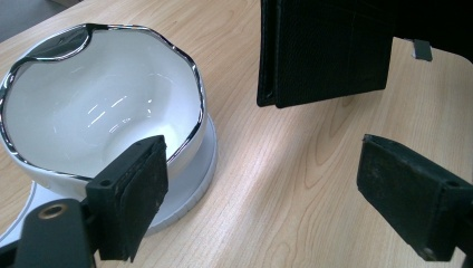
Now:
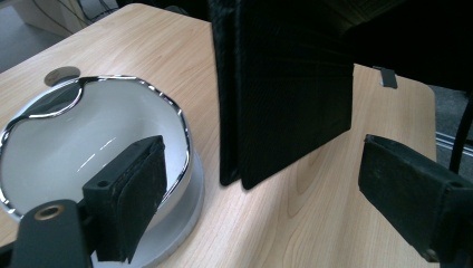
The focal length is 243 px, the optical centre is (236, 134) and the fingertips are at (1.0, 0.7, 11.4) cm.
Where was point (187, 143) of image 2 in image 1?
[201, 101]
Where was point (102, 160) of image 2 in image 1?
[113, 118]
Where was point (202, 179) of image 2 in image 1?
[215, 144]
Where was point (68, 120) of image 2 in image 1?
[77, 69]
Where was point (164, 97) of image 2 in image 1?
[177, 51]
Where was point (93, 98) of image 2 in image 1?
[102, 50]
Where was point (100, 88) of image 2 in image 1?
[111, 39]
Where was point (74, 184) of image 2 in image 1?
[84, 140]
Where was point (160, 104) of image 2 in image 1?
[173, 59]
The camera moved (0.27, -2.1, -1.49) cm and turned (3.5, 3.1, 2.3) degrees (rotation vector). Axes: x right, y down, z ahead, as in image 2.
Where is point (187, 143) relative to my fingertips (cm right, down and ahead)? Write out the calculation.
In image 1: (201, 101)
Lens distortion: small
Corrected for the turn = (201, 101) rotated by (-3.5, -3.1, -2.3) degrees = (187, 117)
Parallax in y = 117 - 143 = -26 px
Pixels from centre = 117 - 134 = -17 px
Depth = (focal length * move down - pixels from centre * move ahead) / parallax = (243 * (-2.1) - (-17) * (-1.49)) / (-26) = (-510.3 - 25.33) / (-26) = -535.63 / (-26) = 20.6 cm
Right of the camera = (x - centre x) * depth / focal length = (187 - 236) * 20.6 / 243 = -4.2 cm
Down from the camera = (y - centre y) * depth / focal length = (143 - 134) * 20.6 / 243 = 0.8 cm
From the fingertips = (right, down, depth) - fingertips = (-4.2, 0.8, 20.6) - (1.0, 0.7, 11.4) = (-5.2, 0.1, 9.2) cm
Between the fingers? no
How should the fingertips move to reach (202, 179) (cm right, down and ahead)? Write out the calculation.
In image 1: (215, 144)
Lens distortion: small
Corrected for the turn = (215, 144) rotated by (-3.5, -3.1, -2.3) degrees = (202, 160)
Parallax in y = 160 - 179 = -19 px
Pixels from centre = 160 - 134 = 26 px
Depth = (focal length * move down - pixels from centre * move ahead) / parallax = (243 * (-2.1) - 26 * (-1.49)) / (-19) = (-510.3 - (-38.74)) / (-19) = -471.56 / (-19) = 24.8 cm
Right of the camera = (x - centre x) * depth / focal length = (202 - 236) * 24.8 / 243 = -3.5 cm
Down from the camera = (y - centre y) * depth / focal length = (179 - 134) * 24.8 / 243 = 4.6 cm
From the fingertips = (right, down, depth) - fingertips = (-3.5, 4.6, 24.8) - (1.0, 0.7, 11.4) = (-4.5, 3.9, 13.4) cm
Between the fingers? no
